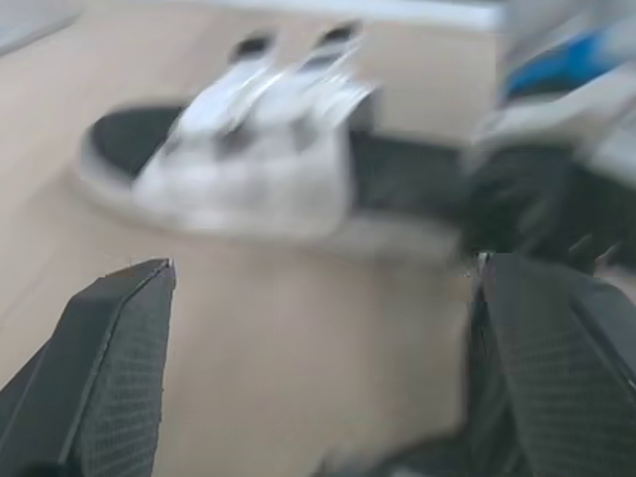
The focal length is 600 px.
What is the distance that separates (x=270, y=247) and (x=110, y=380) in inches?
9.91

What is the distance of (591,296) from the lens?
2.99 inches

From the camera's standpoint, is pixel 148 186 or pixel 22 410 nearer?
pixel 22 410

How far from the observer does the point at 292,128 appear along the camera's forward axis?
28.5cm

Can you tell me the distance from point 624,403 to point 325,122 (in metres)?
0.237

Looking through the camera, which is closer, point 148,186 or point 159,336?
point 159,336

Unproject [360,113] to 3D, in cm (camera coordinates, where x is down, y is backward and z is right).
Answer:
(-6.4, -31.2, 2.2)

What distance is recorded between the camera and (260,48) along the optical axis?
0.355m

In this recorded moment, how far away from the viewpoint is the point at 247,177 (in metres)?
0.283

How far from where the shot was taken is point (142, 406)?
79 mm

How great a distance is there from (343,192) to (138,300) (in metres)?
0.212

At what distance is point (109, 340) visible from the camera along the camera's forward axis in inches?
2.65

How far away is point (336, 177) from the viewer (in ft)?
0.923

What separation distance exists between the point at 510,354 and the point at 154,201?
0.227 m

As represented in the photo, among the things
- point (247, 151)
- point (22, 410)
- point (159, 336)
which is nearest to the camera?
point (22, 410)

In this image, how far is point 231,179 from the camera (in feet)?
0.931

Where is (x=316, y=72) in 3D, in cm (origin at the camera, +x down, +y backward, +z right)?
(-9.1, -33.0, -0.1)

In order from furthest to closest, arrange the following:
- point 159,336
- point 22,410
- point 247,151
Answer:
1. point 247,151
2. point 159,336
3. point 22,410

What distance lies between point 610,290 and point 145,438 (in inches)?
2.50

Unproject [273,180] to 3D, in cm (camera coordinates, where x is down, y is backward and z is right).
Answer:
(-2.7, -28.1, -2.1)

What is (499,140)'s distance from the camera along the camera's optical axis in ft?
0.691

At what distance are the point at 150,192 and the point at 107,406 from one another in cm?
23.7
